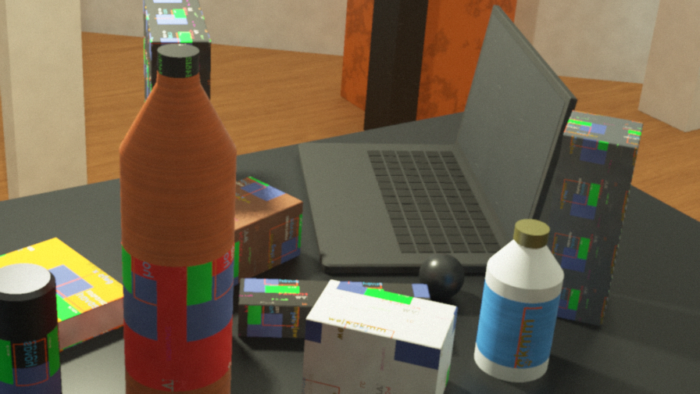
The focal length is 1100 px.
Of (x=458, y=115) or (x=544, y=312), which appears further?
(x=458, y=115)

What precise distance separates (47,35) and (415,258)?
1742 millimetres

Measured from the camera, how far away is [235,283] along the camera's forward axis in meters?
1.103

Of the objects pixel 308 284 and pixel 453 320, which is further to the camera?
pixel 308 284

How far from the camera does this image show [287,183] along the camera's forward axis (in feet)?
4.344

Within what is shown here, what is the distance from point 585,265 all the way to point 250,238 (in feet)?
1.085

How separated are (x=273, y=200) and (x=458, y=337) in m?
0.242

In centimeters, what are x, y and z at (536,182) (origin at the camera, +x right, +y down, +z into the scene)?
(19.3, -1.5, 113.7)

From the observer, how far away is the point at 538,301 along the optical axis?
0.952 meters

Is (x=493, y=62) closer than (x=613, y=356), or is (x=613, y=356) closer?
(x=613, y=356)

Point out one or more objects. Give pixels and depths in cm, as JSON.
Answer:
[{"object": "ball", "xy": [442, 275], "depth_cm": 108.1}, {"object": "bottle", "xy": [519, 306], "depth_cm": 95.4}, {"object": "box", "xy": [591, 209], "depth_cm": 103.5}, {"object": "laptop", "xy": [445, 183], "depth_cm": 132.7}]

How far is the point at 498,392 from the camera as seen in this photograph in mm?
974

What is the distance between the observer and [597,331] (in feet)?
3.528

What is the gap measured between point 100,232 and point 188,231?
0.398m

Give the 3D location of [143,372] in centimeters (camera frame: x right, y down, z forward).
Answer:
(-16.5, 14.0, 87.5)

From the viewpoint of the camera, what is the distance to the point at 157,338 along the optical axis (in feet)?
2.804

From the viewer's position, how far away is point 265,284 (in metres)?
1.041

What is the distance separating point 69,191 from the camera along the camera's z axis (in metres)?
1.265
